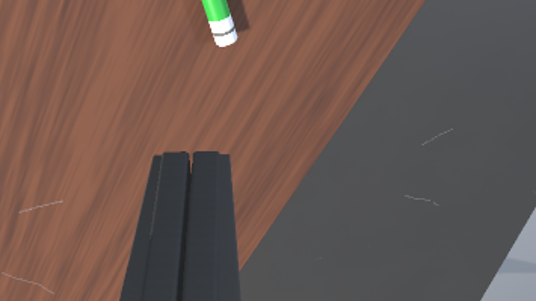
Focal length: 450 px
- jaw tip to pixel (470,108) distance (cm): 21.0
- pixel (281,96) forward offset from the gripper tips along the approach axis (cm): 11.0
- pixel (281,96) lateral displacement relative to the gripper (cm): right 3.7
